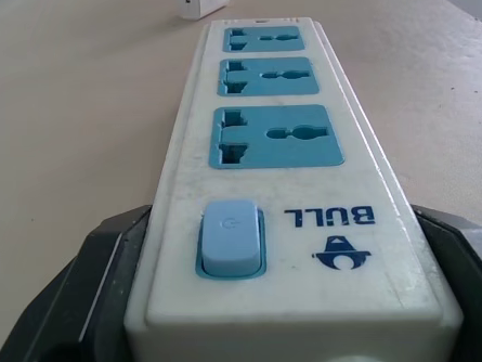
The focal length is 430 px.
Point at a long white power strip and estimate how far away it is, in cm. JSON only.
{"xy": [278, 167], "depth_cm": 10.2}
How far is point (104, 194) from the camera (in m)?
0.159
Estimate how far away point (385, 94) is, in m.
0.202
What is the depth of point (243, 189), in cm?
9.6
